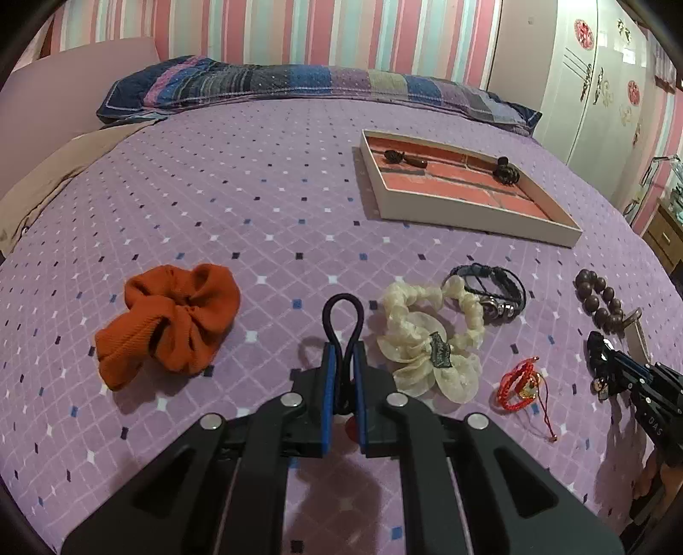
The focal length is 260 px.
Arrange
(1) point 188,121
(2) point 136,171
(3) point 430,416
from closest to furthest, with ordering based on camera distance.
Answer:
(3) point 430,416, (2) point 136,171, (1) point 188,121

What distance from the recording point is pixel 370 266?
215 mm

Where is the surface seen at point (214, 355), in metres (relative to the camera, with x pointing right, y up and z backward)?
(-0.078, -0.046, -0.142)

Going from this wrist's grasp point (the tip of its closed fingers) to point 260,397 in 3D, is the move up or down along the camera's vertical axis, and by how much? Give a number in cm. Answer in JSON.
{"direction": "down", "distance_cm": 3.0}

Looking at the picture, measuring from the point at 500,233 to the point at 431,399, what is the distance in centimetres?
23.4

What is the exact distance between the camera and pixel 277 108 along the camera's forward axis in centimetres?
68.8

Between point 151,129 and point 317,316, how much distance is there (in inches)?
34.41

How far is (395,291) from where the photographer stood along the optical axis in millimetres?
165

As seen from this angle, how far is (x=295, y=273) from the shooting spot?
0.656ft

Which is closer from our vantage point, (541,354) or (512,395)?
(512,395)

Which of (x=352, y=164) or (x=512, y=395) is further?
(x=352, y=164)

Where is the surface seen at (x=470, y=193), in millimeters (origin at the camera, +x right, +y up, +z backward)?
(192, 130, -347)

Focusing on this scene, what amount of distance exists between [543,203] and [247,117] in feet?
2.423

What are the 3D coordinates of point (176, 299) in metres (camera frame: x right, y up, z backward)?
(-0.102, -0.012, -0.139)

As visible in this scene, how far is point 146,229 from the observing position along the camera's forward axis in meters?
0.224

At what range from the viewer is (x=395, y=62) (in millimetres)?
1221

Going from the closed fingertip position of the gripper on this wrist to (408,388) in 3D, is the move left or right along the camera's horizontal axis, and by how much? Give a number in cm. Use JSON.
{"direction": "right", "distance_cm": 3.6}

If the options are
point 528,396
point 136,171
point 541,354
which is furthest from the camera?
point 136,171

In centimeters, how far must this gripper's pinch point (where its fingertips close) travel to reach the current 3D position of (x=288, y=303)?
6.3

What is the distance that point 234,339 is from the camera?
15.3 cm

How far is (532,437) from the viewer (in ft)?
0.379

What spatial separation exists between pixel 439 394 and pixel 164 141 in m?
0.712

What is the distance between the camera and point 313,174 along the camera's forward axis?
331mm

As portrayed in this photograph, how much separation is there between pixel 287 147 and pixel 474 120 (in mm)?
1061

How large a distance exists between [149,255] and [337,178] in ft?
0.801

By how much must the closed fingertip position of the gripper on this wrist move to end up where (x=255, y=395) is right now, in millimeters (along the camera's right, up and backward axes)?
(-48, -29, 0)

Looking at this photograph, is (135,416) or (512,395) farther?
(512,395)
